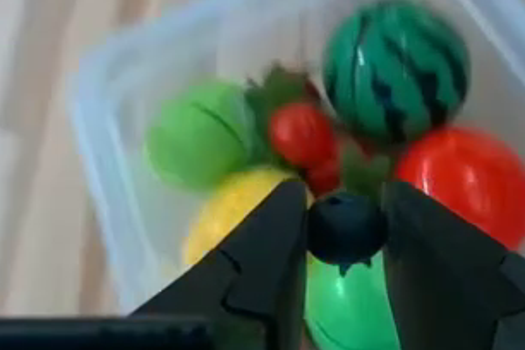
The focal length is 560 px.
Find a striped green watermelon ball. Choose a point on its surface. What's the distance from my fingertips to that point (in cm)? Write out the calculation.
Where the fingertips would meet: at (354, 208), depth ≈ 11.0 cm
Striped green watermelon ball: at (397, 71), depth ≈ 21.2 cm
Forward = object depth - fingertip depth = 21.2 - 11.0 = 10.2 cm
Right of the fingertips ≈ 2.6 cm
Down from the fingertips ≈ -3.4 cm
Total distance = sqrt(forward^2 + right^2 + down^2) = sqrt(10.2^2 + 2.6^2 + (-3.4)^2) = 11.1 cm
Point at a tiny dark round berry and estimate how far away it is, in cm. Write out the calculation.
Pixel: (347, 225)
Opposite edges: (347, 194), (347, 268)
Apparent span = 268 - 194 = 74 px
True span ≈ 1.4 cm
Distance = focal length * true span / apparent span = 560 * 1.4 / 74 = 10.6 cm
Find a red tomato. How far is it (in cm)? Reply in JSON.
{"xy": [465, 184], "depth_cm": 20.1}
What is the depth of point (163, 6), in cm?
31.5
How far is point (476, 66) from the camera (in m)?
0.277
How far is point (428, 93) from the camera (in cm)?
21.3
